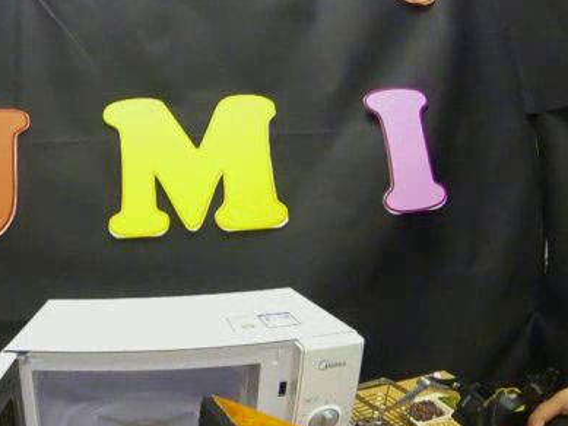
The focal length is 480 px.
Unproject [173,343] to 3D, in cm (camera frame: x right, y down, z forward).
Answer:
(-11.3, 16.3, 48.3)

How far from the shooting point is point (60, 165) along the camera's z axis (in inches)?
30.42

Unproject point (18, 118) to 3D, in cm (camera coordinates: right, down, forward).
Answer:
(-48.3, -20.5, 74.6)

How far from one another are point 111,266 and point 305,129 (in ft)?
1.607

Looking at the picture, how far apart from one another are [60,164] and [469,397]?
0.773 meters

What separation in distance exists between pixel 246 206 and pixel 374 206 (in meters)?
0.272

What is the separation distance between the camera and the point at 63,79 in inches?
30.94

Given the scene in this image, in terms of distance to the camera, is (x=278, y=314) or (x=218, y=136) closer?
(x=278, y=314)

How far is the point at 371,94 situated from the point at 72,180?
2.143 ft

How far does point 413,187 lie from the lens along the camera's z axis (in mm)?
980

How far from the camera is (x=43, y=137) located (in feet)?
2.505

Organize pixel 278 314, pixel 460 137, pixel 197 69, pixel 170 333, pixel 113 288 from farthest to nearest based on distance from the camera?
1. pixel 460 137
2. pixel 197 69
3. pixel 113 288
4. pixel 278 314
5. pixel 170 333

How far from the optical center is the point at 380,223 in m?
0.965

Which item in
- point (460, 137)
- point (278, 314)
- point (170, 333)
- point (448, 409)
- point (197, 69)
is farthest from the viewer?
point (460, 137)

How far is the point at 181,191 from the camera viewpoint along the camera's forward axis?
85.0cm

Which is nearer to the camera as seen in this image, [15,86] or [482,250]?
[15,86]

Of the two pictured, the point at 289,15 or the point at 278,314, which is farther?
the point at 289,15

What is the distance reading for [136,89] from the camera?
0.837 metres

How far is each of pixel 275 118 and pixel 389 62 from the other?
329mm

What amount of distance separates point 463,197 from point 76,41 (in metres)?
0.929

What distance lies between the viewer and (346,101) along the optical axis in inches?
38.18

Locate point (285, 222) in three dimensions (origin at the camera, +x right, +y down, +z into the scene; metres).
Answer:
(0.004, 0.021, 0.909)

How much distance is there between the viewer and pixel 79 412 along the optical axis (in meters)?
0.530
